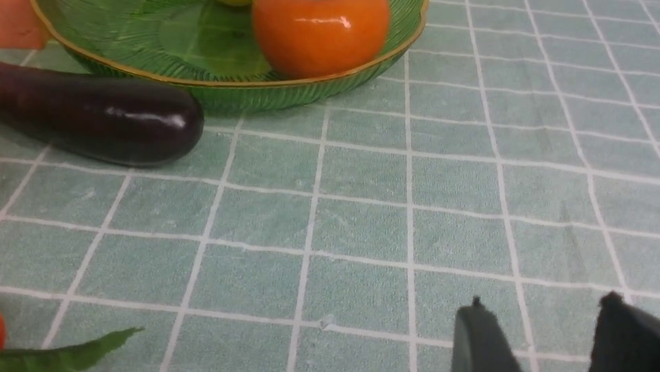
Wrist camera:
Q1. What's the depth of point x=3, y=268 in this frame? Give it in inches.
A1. approx. 10.3 inches

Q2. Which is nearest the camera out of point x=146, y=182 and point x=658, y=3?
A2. point x=146, y=182

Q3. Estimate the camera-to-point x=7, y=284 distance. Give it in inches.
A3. approx. 10.1 inches

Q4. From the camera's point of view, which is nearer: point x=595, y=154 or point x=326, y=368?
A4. point x=326, y=368

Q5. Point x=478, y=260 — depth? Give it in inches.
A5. approx. 11.3 inches

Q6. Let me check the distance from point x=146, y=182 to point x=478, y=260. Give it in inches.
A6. approx. 6.5 inches

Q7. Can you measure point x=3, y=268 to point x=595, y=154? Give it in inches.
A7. approx. 12.1 inches

